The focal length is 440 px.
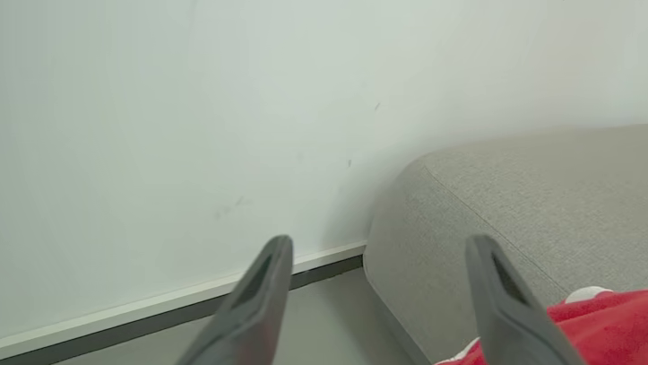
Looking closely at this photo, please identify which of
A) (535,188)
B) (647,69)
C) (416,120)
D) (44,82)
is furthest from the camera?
(647,69)

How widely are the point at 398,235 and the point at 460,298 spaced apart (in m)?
0.140

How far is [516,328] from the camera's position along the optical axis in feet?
0.250

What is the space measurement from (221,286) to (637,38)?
1086 millimetres

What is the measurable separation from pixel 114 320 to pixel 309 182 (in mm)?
349

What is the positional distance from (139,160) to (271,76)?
0.192 m

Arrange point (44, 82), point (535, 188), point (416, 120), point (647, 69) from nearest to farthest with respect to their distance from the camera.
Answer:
point (44, 82), point (535, 188), point (416, 120), point (647, 69)

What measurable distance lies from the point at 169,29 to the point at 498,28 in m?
0.531

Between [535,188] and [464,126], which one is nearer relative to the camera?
[535,188]

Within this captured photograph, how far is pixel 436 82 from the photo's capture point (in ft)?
2.419

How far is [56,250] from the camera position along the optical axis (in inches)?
21.88

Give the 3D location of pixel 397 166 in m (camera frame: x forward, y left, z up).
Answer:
(0.792, -0.135, 0.030)

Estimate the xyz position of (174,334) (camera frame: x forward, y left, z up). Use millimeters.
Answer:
(686, 235, -240)

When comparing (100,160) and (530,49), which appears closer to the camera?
(100,160)

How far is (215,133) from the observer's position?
1.925ft

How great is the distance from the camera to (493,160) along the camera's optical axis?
0.624m

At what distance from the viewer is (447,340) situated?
545 millimetres

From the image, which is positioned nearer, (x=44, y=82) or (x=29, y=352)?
(x=44, y=82)

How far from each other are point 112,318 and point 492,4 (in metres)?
0.755

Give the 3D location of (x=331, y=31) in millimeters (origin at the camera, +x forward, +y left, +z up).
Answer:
(598, -11, 196)

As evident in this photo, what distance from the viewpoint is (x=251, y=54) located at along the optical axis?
561mm

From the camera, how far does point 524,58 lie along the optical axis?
81.5cm

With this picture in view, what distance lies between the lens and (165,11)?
1.610 feet
